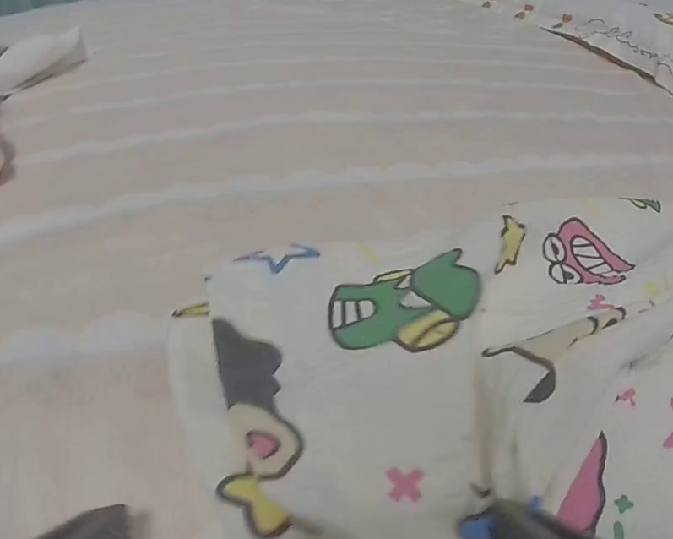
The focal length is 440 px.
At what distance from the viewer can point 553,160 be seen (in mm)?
261

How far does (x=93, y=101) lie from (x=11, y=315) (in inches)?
9.01

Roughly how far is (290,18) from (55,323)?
598mm

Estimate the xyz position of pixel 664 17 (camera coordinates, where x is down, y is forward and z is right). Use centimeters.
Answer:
(-39.9, 54.5, 51.7)

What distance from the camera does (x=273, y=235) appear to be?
0.177 metres

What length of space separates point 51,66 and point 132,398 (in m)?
0.405

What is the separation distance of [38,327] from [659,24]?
32.28 inches

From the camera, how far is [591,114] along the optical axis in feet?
1.175

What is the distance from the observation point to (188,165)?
0.220 m

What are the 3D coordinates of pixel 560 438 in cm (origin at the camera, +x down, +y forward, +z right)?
(4.2, 10.0, 5.7)

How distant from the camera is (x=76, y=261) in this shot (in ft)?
0.515

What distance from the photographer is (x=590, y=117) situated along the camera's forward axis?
0.351m

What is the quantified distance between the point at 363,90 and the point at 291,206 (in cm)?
17.8

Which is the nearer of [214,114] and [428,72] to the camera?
[214,114]

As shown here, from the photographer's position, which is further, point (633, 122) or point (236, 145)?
point (633, 122)

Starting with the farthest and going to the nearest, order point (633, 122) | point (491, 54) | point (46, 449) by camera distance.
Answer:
point (491, 54) → point (633, 122) → point (46, 449)

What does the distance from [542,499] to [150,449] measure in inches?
3.91

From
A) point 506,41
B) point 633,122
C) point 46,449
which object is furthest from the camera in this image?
point 506,41

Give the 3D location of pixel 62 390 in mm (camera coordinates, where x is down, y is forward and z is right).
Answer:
(36, 114, -82)

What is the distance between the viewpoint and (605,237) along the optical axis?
158 mm

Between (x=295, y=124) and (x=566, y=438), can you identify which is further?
(x=295, y=124)

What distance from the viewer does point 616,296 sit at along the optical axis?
137mm

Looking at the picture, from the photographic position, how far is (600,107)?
38.3cm
